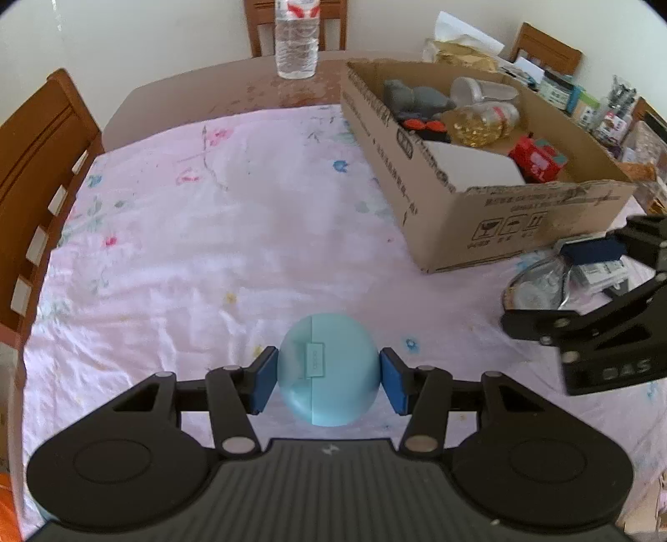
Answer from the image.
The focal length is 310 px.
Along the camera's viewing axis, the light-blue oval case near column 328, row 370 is 13.3 centimetres out.
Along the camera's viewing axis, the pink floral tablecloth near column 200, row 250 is 21.3 centimetres out.
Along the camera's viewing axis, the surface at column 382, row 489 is 4.7 centimetres out.
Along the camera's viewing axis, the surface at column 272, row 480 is 4.9 centimetres out.
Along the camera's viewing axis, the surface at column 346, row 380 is 13.2 centimetres out.
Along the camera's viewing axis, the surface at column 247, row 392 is 10.0 centimetres out.
